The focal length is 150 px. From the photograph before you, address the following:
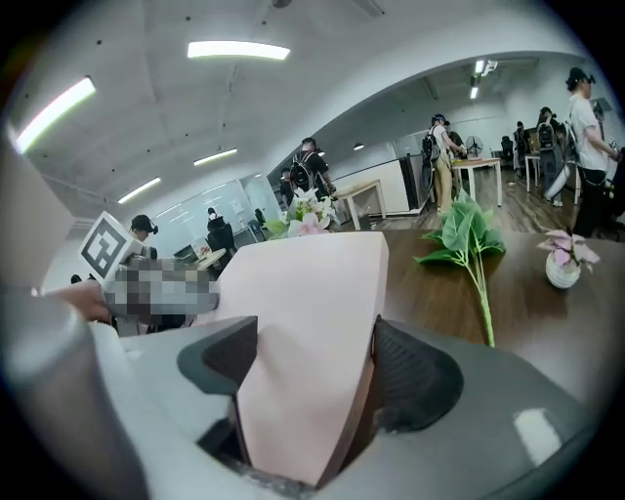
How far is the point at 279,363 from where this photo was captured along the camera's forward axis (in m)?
0.081

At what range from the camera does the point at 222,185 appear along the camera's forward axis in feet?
13.731

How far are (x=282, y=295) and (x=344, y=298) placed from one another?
0.158 ft

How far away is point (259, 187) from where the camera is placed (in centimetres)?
517.2

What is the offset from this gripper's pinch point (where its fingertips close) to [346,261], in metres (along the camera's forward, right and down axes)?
(0.000, 0.029, -0.044)

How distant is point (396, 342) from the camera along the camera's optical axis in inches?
2.40

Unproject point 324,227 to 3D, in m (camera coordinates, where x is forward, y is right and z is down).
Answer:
(0.297, 0.018, -0.043)

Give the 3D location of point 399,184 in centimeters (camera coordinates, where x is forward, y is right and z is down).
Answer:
(209.0, 136.2, -104.0)

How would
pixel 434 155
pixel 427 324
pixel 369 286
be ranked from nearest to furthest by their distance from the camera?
pixel 369 286 < pixel 427 324 < pixel 434 155

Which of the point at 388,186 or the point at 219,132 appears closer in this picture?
the point at 388,186

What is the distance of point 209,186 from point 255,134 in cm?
231.6

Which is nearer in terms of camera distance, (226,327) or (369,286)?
(226,327)

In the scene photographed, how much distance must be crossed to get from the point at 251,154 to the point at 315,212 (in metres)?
5.771

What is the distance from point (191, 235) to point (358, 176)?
489.1 centimetres

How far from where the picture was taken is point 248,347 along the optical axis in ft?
0.255

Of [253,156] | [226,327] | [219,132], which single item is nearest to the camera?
[226,327]

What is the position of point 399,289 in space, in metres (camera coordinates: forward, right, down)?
(0.222, 0.140, 0.069)

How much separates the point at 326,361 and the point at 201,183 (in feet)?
18.545

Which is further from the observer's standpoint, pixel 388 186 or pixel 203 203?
pixel 203 203

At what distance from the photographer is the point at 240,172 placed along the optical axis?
4.456m

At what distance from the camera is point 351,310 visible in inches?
3.36

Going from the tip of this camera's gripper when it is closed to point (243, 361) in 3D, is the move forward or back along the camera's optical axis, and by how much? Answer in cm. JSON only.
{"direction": "back", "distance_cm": 3.7}

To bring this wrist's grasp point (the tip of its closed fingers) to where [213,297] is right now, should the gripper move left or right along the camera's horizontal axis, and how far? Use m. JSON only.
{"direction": "left", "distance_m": 0.107}

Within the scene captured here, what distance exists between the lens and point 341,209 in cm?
316.5

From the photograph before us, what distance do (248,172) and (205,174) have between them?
1455mm

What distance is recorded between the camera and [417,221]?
199.5cm

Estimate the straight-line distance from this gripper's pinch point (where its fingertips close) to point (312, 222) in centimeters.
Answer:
20.8
